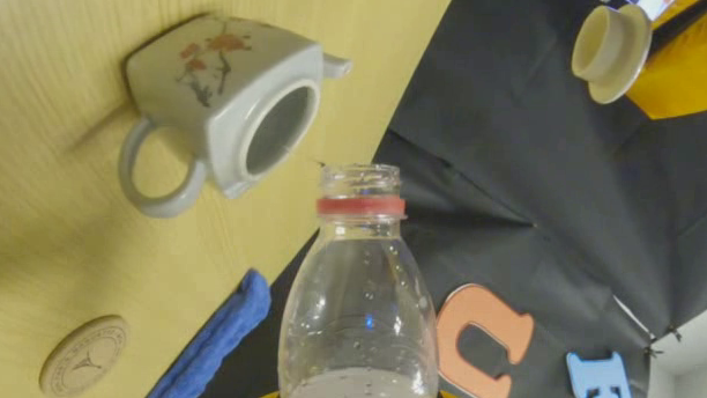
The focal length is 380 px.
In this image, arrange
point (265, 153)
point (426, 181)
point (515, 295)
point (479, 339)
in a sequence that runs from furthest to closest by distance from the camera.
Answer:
1. point (426, 181)
2. point (515, 295)
3. point (479, 339)
4. point (265, 153)

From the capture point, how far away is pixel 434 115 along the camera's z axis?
1083 mm

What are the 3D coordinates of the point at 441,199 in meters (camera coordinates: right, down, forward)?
(0.261, -0.001, 1.075)

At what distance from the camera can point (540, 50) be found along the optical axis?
0.852m

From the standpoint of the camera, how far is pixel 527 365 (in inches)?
31.87

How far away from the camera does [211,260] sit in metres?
0.404

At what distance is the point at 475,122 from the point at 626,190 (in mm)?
556

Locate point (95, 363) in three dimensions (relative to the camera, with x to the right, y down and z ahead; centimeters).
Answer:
(-22.6, 15.2, 23.2)

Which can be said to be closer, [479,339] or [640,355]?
[479,339]

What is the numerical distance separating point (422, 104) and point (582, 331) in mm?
970

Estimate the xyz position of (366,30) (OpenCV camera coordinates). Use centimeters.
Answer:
(1.3, -21.5, 37.8)

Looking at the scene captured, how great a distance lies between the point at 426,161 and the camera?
3.734 ft

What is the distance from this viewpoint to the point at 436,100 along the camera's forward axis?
3.478 ft

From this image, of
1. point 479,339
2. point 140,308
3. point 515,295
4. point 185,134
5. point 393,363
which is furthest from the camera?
point 515,295

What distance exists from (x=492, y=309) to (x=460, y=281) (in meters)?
0.127

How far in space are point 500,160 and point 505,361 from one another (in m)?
0.664

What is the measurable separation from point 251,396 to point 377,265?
0.612 m

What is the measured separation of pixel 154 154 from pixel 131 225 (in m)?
0.062

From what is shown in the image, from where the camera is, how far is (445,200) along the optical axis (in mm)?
1080

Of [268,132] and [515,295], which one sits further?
[515,295]

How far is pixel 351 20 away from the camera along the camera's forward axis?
0.331 m

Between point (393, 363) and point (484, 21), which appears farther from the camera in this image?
point (484, 21)

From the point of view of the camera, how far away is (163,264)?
11.86 inches
